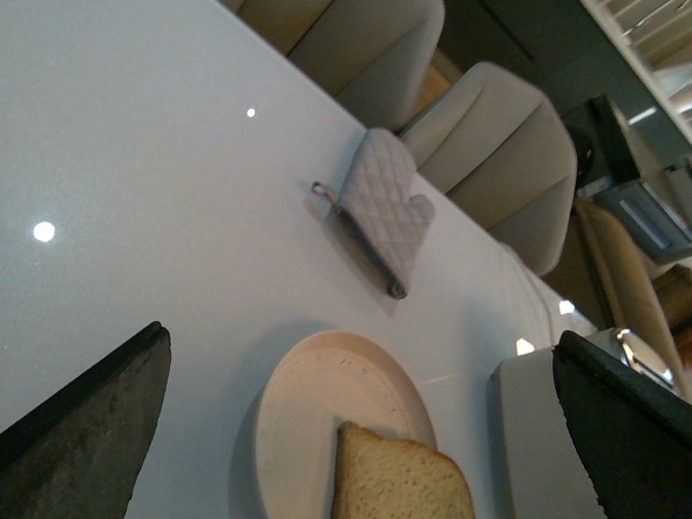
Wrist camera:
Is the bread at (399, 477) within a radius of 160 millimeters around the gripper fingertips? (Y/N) N
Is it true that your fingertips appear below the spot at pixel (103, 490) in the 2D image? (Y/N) N
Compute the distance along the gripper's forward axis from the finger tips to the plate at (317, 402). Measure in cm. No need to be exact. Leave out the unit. 22
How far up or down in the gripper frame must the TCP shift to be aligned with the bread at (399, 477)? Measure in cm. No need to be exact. down by 31
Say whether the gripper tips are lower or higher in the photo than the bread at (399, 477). higher
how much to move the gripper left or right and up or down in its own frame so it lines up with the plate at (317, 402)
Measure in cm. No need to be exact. left by 1, down by 27
